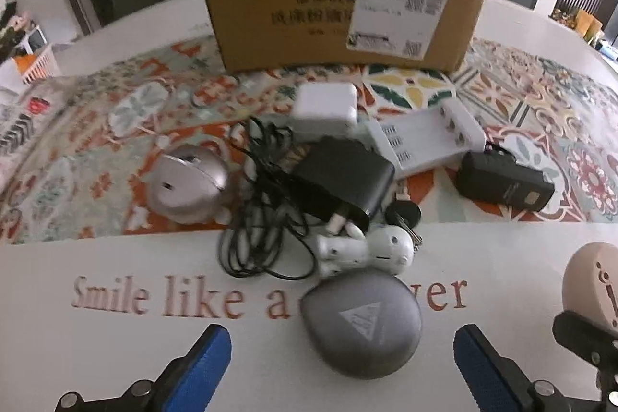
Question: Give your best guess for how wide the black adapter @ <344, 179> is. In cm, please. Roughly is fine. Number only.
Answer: 5

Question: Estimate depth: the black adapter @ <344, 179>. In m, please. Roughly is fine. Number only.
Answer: 0.16

